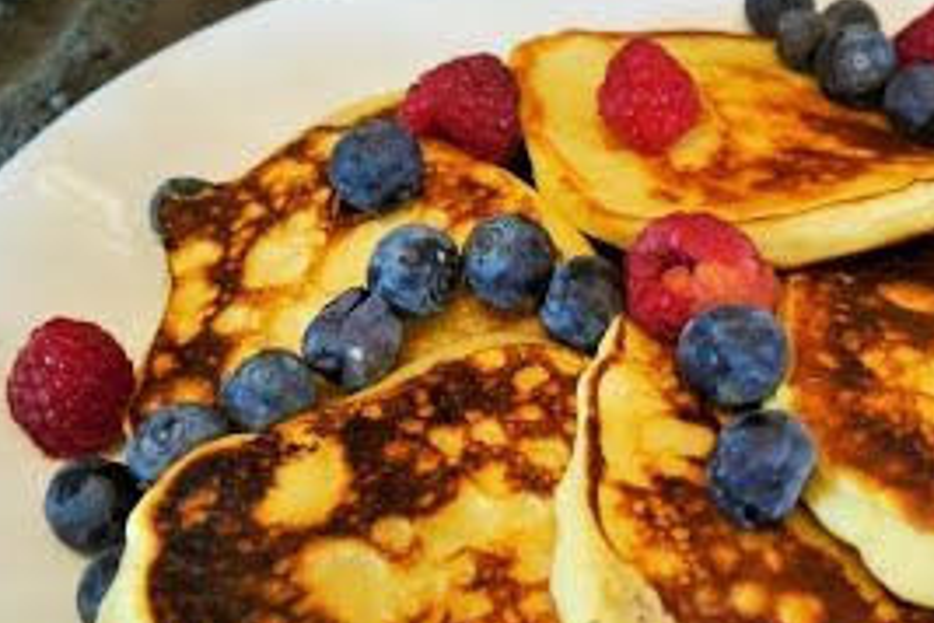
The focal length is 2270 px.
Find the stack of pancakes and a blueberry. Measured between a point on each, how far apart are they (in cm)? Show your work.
Stack of pancakes: at (613, 505), depth ≈ 32.7 cm
Blueberry: at (760, 467), depth ≈ 32.5 cm
Offset across the image ≈ 2.2 cm
Depth offset = 32.7 - 32.5 = 0.2 cm
Total distance = √(offset across the image² + depth offset²) = √(2.2² + 0.2²) = 2.2 cm
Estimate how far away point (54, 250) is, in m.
0.39
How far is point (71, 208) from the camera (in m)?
0.40
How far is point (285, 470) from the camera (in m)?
0.34
